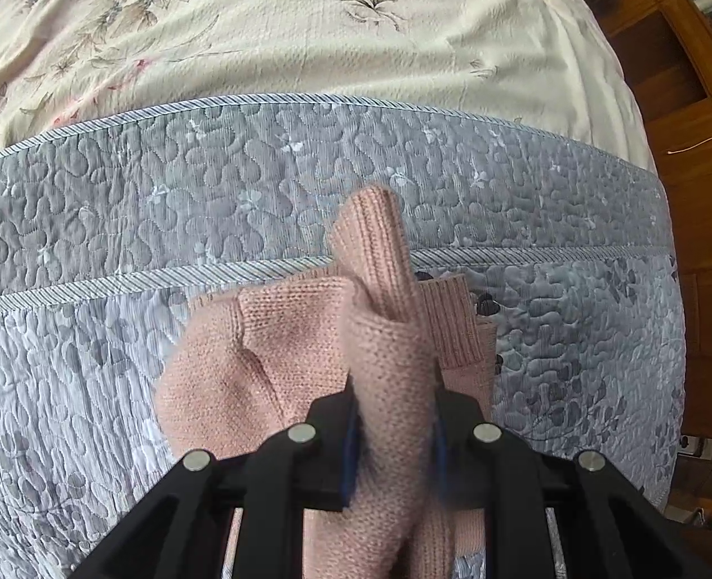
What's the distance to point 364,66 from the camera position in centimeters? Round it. 30 centimeters.
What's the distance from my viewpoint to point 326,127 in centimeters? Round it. 30 centimeters.
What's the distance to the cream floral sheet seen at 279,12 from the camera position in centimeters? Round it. 29 centimeters.
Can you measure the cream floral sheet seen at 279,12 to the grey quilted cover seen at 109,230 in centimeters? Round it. 29 centimeters.
